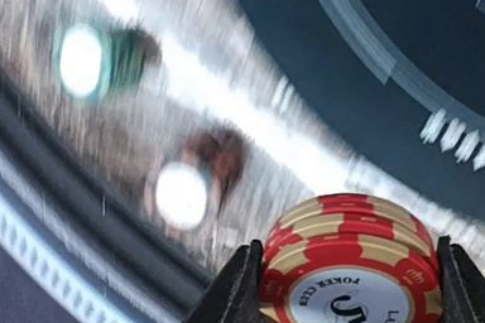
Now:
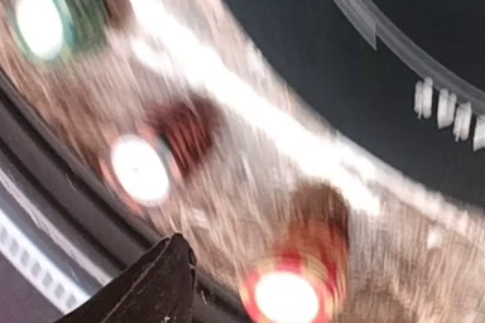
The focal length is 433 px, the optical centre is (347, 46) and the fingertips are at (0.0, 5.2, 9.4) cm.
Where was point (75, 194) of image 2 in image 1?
[108, 220]
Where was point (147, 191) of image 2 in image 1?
[183, 214]
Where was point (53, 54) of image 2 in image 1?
[90, 92]
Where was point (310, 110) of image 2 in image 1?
[334, 136]
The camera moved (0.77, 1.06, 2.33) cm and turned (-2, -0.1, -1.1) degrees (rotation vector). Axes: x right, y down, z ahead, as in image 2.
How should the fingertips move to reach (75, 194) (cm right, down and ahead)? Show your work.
Same point in image 1: (108, 220)
Lens distortion: too large to triangulate
Depth ≈ 20.6 cm
Right of the camera ≈ -15.7 cm
Down from the camera ≈ 8.6 cm
From the fingertips = (right, down, depth) − fingertips = (-15.7, 8.6, 20.6) − (0.0, 5.2, 9.4) = (-15.7, 3.4, 11.2) cm
Between the fingers? no
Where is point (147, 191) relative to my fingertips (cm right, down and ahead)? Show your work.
Same point in image 1: (183, 214)
Lens distortion: too large to triangulate
Depth ≈ 16.4 cm
Right of the camera ≈ -8.5 cm
Down from the camera ≈ 6.2 cm
From the fingertips = (right, down, depth) − fingertips = (-8.5, 6.2, 16.4) − (0.0, 5.2, 9.4) = (-8.5, 1.0, 7.0) cm
Between the fingers? no
